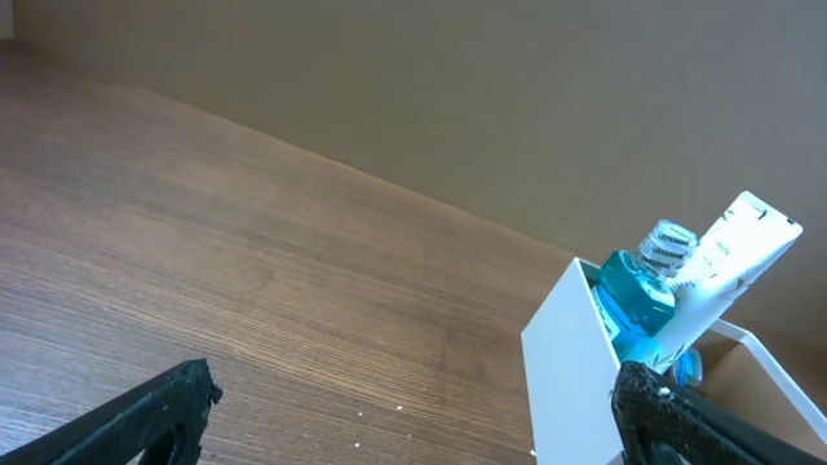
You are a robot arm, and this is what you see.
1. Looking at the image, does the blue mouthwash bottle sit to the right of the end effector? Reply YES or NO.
YES.
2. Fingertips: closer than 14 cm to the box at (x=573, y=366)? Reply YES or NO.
NO.
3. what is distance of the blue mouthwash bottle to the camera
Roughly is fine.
31 cm.
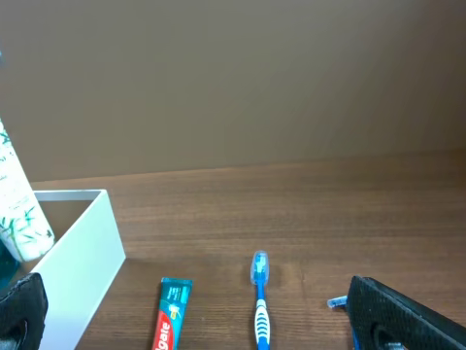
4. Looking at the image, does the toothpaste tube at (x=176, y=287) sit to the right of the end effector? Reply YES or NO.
NO.
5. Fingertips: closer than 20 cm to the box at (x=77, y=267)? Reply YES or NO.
NO.
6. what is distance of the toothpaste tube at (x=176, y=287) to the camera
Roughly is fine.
34 cm.
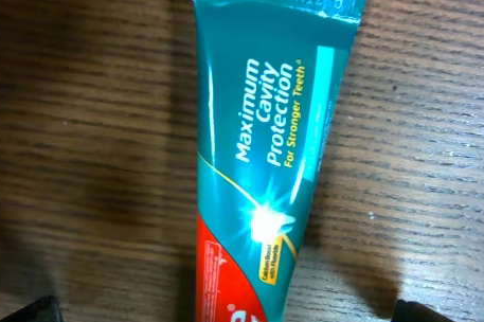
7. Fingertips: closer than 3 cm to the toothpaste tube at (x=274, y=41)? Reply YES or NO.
NO.
